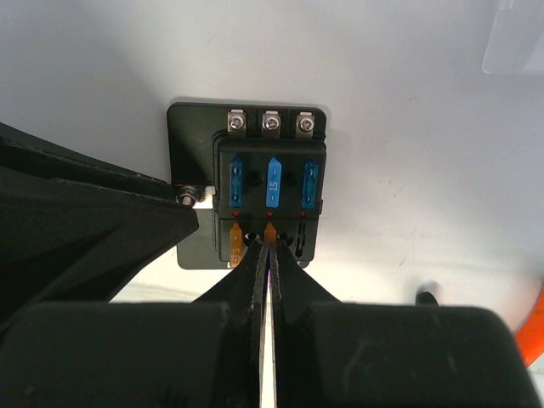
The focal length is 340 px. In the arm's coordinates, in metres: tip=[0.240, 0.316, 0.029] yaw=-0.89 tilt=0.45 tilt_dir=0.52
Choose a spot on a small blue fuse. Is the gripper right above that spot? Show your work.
Small blue fuse: at (274, 166)
Where the gripper would land: (259, 221)
Error right in the picture ≈ 0.007 m
Error up in the picture ≈ 0.037 m
Picture right, in the arm's axes = (cos(yaw), sin(yaw)) = (cos(-0.89), sin(-0.89)) = (0.629, -0.777)
Picture up, in the arm's axes = (-sin(yaw), cos(yaw)) = (0.777, 0.629)
Move = error right × picture right + error up × picture up = 0.007 × (0.629, -0.777) + 0.037 × (0.777, 0.629) = (0.033, 0.018) m
Goal = tip + move = (0.240, 0.316) + (0.033, 0.018) = (0.273, 0.334) m
Distance to move = √(0.033² + 0.018²) = 0.038 m
Lined up (within 0.02 m)? 0.038 ≥ 0.02, so no
